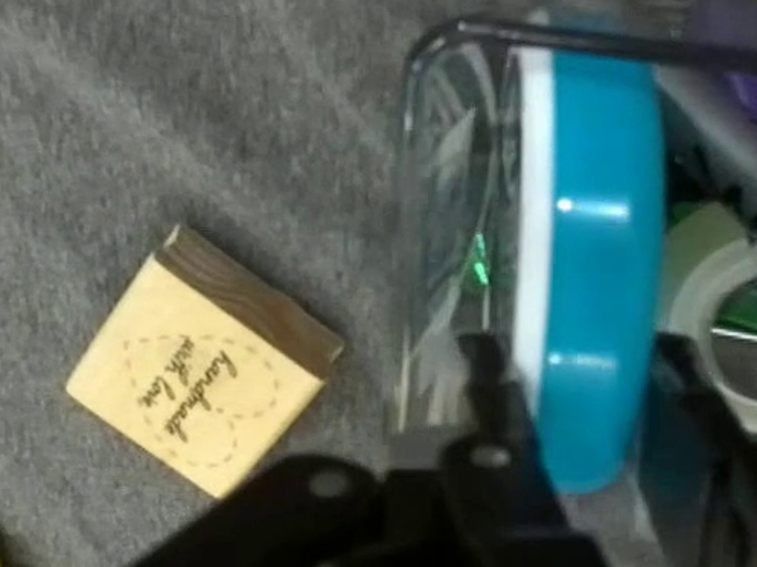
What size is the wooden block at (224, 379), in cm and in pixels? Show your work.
Physical size ≈ 5.1 cm
Edges: (117, 304), (290, 425)
Size in the image = √((290 - 117)² + (425 - 304)²) = 211 px
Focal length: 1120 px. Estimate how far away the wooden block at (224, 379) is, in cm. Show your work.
Depth = focal length · physical size / size in the image = 1120 · 5.1 / 211 = 27.1 cm
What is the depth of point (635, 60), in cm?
17.3
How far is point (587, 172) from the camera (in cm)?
15.6
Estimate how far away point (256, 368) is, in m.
0.269
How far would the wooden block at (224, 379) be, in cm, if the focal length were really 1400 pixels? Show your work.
Depth = focal length · physical size / size in the image = 1400 · 5.1 / 211 = 33.8 cm
